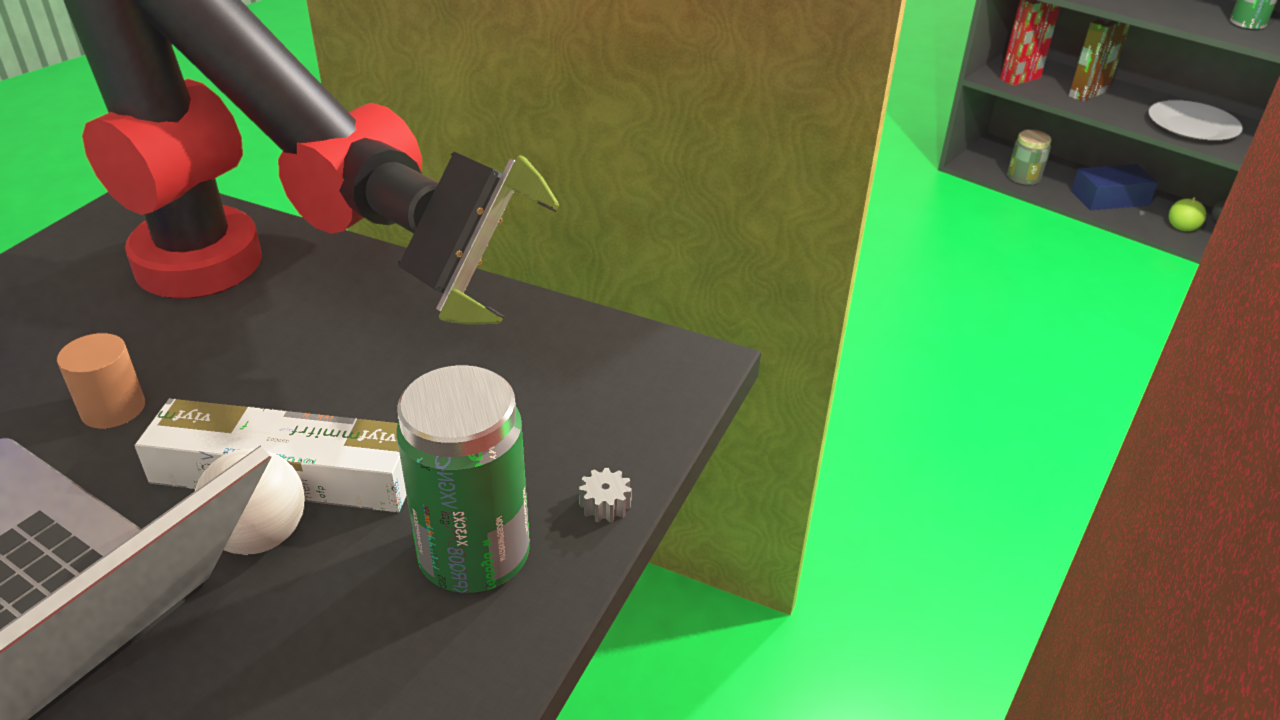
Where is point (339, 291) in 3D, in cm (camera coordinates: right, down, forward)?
(-26.0, -5.9, 90.6)

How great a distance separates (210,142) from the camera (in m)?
0.846

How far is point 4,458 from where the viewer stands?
723 millimetres

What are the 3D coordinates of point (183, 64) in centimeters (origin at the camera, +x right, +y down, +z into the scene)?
(-126.4, -81.8, 289.7)

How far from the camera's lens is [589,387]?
81.4cm

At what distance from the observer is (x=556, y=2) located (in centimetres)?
108.4

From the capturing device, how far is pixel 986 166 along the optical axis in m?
2.513

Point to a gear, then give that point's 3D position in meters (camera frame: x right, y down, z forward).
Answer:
[605, 495], at (-0.023, 0.091, 0.701)

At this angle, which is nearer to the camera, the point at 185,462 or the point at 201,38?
the point at 185,462

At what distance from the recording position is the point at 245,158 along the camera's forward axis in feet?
8.167

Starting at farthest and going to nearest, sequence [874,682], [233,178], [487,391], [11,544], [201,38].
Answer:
[233,178], [874,682], [201,38], [11,544], [487,391]

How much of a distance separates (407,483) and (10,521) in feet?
0.926

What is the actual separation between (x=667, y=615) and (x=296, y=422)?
872 millimetres

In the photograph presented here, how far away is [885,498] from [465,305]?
3.603 ft

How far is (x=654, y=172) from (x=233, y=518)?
0.703 meters

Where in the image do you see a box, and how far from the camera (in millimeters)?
(301,440), 706 millimeters

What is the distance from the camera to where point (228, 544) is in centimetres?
64.5

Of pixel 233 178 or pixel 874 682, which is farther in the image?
pixel 233 178

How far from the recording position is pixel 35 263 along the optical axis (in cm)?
92.8
